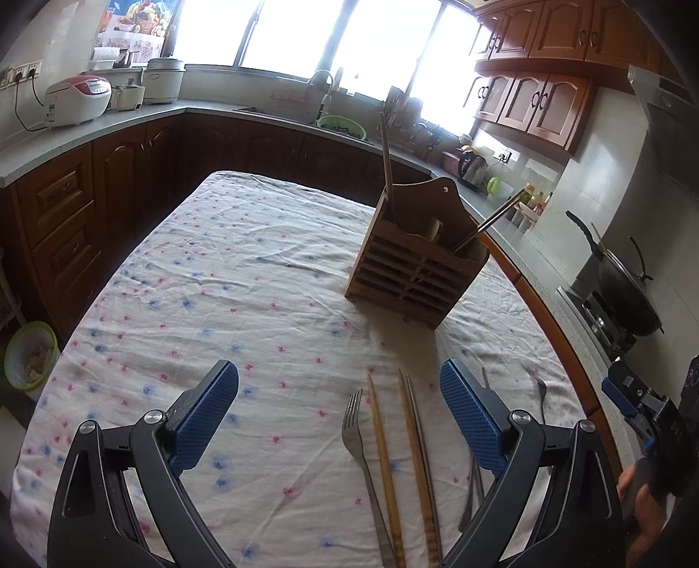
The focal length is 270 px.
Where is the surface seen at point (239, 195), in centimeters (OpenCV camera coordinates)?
(-19.3, -18.3, 49.3)

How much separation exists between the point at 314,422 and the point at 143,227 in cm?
140.7

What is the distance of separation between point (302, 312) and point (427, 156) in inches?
69.05

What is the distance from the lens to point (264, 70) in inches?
59.30

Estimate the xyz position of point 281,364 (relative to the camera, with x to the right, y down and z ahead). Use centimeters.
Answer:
(-5.3, 7.4, 24.8)

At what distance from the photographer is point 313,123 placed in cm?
150.5

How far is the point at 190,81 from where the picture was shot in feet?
4.488

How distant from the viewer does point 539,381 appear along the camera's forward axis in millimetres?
337

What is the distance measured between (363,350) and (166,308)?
22.1 cm

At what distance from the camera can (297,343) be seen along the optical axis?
0.274 m

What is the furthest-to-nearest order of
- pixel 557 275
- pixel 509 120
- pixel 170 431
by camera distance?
pixel 509 120 > pixel 557 275 > pixel 170 431

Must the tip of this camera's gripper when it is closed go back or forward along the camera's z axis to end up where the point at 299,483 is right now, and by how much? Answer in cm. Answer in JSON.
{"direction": "forward", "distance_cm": 3.6}

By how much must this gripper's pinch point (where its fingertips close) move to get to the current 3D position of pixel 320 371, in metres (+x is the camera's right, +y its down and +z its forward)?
(-0.016, 0.048, 0.126)

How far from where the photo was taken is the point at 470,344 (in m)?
0.366

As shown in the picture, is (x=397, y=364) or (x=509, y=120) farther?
(x=509, y=120)

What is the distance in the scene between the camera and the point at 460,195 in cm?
105.9

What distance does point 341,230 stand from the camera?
1.636 ft

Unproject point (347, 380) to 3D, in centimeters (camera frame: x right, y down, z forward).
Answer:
(1.1, 9.3, 25.9)

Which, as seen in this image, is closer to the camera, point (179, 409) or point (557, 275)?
point (179, 409)

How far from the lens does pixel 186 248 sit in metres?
0.325

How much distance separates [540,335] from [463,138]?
189.8 centimetres

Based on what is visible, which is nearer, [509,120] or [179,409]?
[179,409]

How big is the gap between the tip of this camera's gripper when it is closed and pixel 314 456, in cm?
12.0

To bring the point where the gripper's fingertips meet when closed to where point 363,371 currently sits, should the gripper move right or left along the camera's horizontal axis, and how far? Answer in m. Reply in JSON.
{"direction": "right", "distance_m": 0.029}

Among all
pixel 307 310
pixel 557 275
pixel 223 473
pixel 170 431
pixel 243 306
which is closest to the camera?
pixel 170 431

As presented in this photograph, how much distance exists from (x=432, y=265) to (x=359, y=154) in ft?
3.954

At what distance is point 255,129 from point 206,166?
1.182 feet
